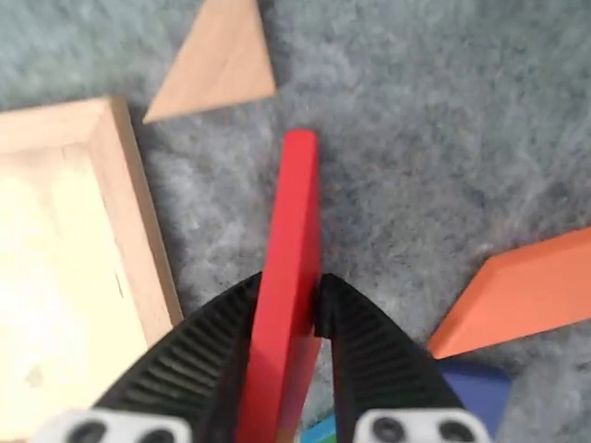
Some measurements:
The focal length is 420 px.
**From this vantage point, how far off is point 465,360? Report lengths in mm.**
approx. 137 millimeters

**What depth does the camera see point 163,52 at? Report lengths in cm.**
approx. 11.0 centimeters

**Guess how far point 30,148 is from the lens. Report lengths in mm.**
approx. 111 millimeters

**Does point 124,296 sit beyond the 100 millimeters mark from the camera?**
yes

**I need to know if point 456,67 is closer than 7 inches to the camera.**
yes

